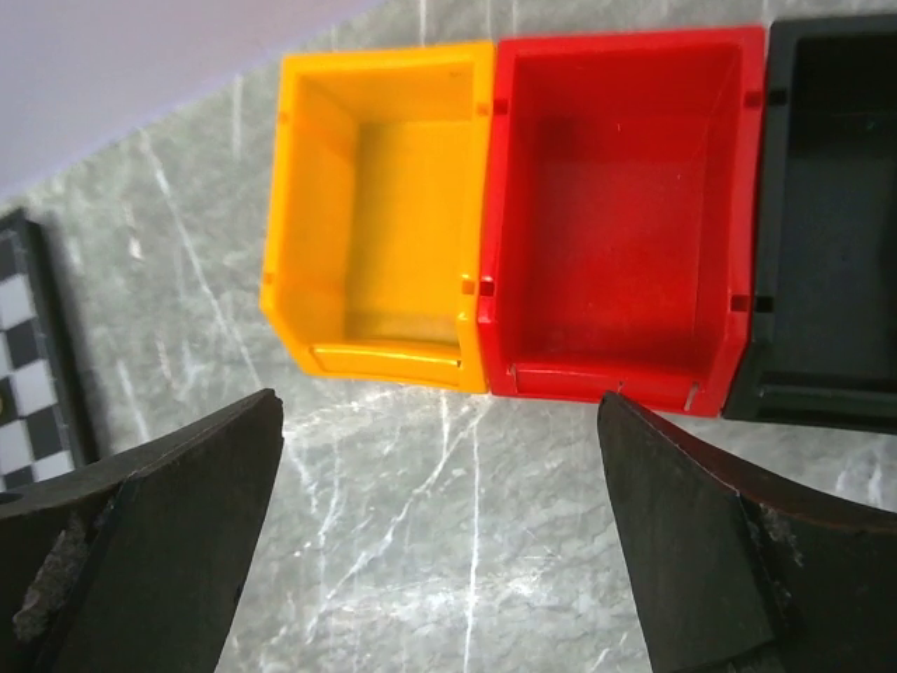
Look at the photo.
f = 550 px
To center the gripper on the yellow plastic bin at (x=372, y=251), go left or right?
left
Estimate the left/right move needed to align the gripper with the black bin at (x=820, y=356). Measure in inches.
8 to the right
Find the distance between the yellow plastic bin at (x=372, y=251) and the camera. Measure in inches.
14
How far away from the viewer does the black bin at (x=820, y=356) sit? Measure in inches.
12
